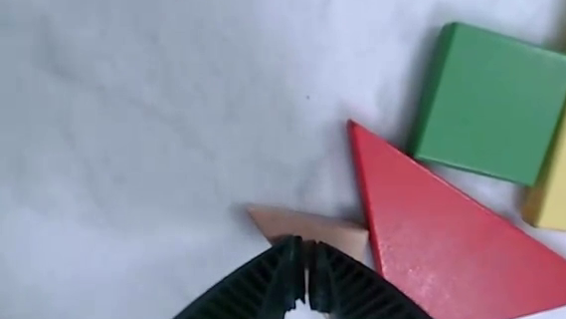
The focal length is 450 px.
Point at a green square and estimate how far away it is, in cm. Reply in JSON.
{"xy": [492, 103], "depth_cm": 11.4}
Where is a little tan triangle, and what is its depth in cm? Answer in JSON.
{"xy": [313, 231], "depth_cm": 12.4}
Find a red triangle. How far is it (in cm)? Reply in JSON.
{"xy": [458, 259], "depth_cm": 12.7}
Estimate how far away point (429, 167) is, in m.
0.127
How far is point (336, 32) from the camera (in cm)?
11.7
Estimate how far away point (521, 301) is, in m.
0.131
